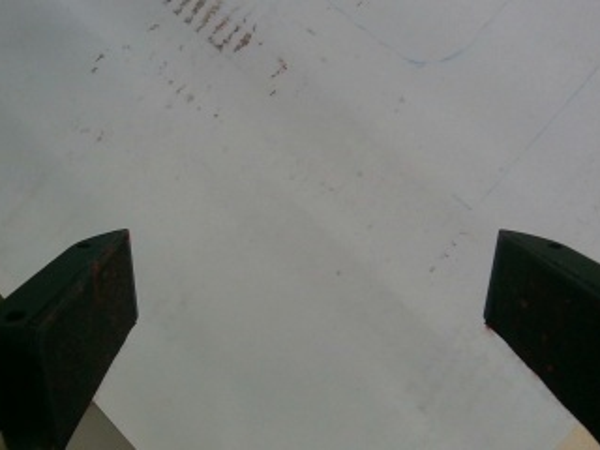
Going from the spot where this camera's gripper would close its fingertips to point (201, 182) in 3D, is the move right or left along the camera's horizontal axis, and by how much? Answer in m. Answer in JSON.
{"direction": "left", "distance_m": 0.081}

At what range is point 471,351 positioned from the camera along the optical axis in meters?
0.30

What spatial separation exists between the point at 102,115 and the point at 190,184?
10.3 centimetres

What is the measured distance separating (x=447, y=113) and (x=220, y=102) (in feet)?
0.61

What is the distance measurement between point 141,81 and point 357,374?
297 mm

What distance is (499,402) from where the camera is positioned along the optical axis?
296 millimetres

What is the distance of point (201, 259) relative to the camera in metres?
0.32

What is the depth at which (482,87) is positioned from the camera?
1.105 feet

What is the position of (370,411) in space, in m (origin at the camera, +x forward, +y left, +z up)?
(0.296, -0.050, -0.134)

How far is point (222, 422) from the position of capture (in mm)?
296

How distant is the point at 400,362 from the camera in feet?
0.99

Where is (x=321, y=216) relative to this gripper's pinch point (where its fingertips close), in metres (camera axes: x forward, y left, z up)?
(0.209, -0.016, 0.013)

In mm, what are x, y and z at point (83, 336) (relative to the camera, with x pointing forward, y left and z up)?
(69, 38, -20)

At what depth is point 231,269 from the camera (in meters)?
0.32

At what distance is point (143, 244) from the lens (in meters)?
0.32

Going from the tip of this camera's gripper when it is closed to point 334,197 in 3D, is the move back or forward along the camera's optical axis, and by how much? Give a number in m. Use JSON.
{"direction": "forward", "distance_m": 0.211}

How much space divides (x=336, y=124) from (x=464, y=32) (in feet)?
0.43

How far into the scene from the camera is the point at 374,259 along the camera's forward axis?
12.40 inches

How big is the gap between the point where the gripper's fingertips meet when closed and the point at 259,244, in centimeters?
20.8

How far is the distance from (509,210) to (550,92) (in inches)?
4.06

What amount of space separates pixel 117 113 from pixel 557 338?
350 millimetres

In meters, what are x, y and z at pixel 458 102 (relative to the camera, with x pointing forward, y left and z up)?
(0.335, -0.126, 0.099)
